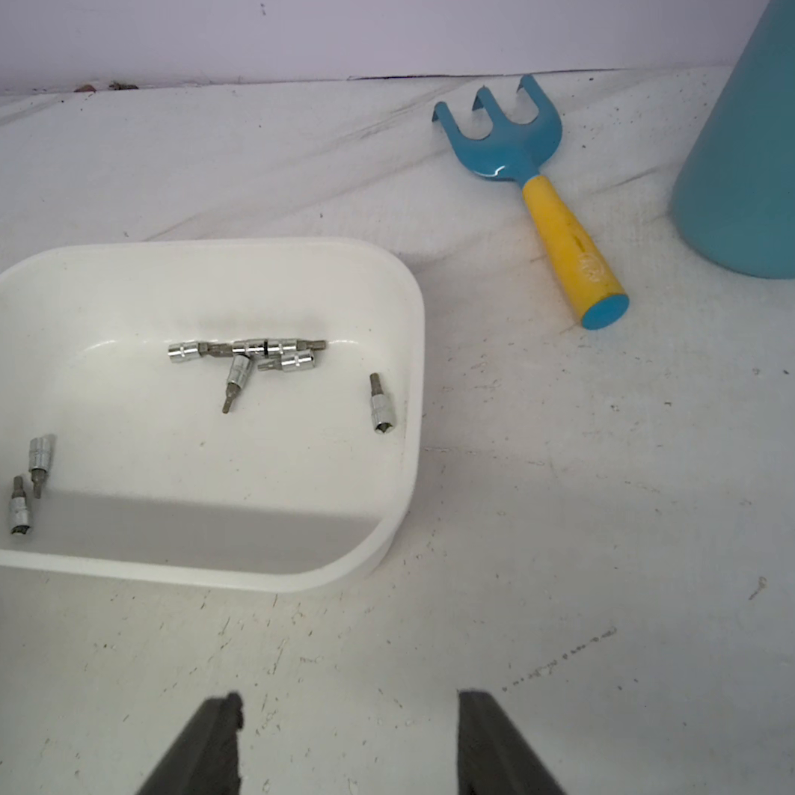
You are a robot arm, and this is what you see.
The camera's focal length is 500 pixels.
Would a gripper starting at the left edge of the image have less or more risk of hitting the yellow handle @ x=597, y=297 than one at the right edge?
A) less
B) more
=> A
Suppose a hand presses on the camera-view right side of the yellow handle @ x=597, y=297 and shoves it sideways; will the yellow handle @ x=597, y=297 go toward the gripper or away from the gripper?
A) away from the gripper
B) toward the gripper
=> B
